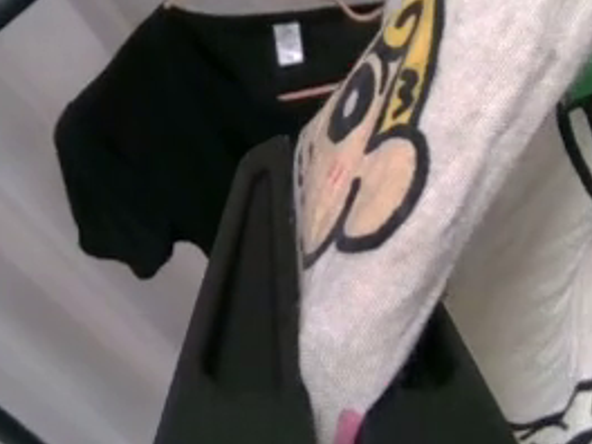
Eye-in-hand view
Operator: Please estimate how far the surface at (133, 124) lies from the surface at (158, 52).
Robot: ~8.4 cm
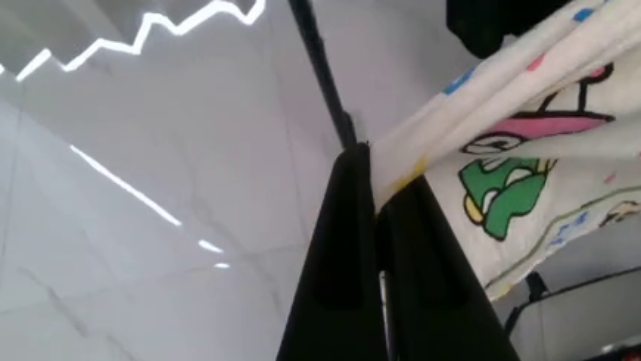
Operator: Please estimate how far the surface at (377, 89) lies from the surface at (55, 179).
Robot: ~89.2 cm
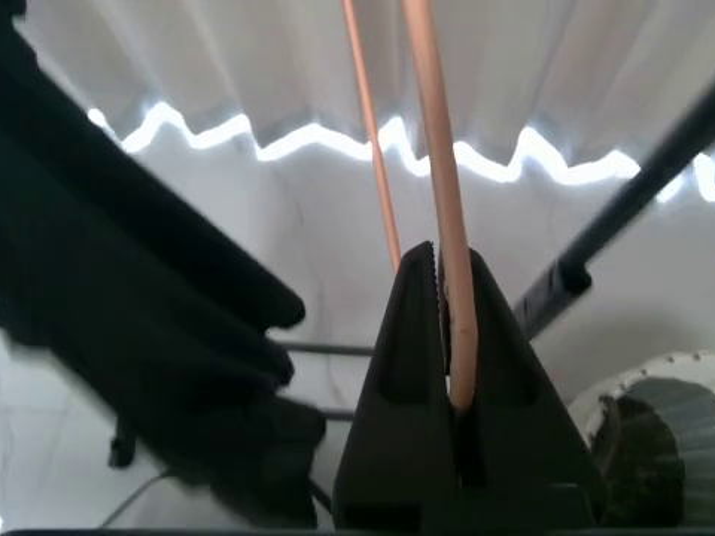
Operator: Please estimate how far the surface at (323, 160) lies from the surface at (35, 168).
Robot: ~99.4 cm
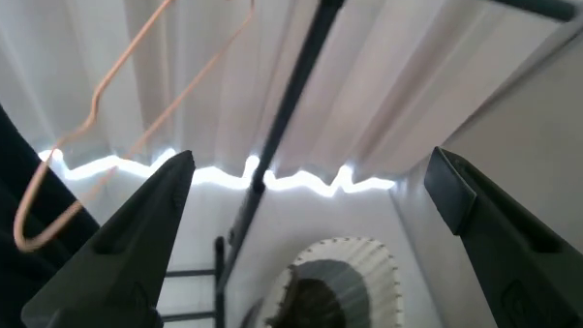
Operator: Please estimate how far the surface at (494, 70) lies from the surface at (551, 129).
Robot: ~25.6 cm
